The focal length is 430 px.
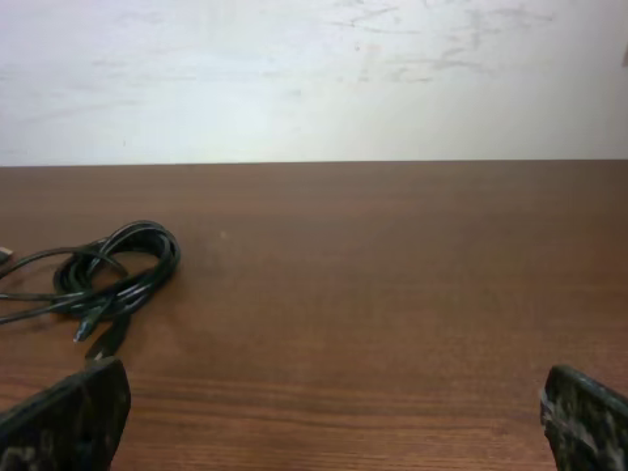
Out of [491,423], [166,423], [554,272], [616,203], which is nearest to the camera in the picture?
[491,423]

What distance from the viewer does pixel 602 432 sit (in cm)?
7.2

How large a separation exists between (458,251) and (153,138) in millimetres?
461

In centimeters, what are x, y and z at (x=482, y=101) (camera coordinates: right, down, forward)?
(22.3, -17.7, 54.6)

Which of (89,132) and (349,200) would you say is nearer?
(349,200)

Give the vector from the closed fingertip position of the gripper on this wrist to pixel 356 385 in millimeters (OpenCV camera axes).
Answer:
(24, 68, 193)

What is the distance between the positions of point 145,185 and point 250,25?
0.252 meters

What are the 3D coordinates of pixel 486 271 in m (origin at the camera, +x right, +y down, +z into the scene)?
(0.158, 0.033, 0.381)

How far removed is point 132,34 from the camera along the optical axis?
0.553m

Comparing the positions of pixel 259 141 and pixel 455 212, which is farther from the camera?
pixel 259 141

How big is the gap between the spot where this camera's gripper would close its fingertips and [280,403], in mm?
202

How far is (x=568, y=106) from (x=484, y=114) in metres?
0.108

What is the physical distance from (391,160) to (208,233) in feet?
0.931

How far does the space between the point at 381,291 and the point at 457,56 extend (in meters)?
0.336

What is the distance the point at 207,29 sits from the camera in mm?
539

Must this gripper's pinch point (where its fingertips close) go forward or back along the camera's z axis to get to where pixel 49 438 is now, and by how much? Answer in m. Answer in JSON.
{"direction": "back", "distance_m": 0.023}

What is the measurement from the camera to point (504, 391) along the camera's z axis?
273mm

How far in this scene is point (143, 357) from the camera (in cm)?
32.4

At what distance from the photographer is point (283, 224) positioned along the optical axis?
478 mm

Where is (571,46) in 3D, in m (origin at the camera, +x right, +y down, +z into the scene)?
(0.316, -0.233, 0.499)

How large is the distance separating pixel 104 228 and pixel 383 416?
1.265ft

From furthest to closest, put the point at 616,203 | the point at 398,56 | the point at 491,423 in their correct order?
the point at 398,56, the point at 616,203, the point at 491,423

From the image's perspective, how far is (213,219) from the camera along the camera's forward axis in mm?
498

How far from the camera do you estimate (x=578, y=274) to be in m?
0.367

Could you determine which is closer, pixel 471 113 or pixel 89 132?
pixel 471 113

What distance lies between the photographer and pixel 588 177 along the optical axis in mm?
526

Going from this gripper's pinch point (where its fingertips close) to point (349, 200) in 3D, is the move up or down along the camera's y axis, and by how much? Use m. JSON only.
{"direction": "up", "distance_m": 0.076}
